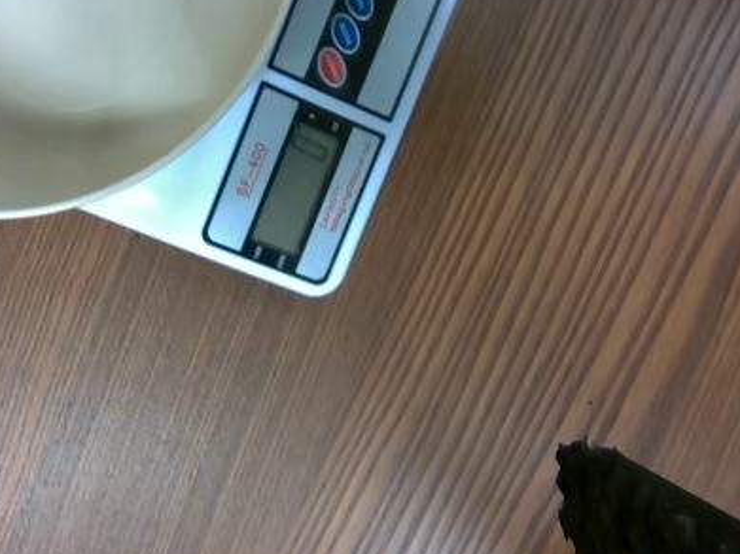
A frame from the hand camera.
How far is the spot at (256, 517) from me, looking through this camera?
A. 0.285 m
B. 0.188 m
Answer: A
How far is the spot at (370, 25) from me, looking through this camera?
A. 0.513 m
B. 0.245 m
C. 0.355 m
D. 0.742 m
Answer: B
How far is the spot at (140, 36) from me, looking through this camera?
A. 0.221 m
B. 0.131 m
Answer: A
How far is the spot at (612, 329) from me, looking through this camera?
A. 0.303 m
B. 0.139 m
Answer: A
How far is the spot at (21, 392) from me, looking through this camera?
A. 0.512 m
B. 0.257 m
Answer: B
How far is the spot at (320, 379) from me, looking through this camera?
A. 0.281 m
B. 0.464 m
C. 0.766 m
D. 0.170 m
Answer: A
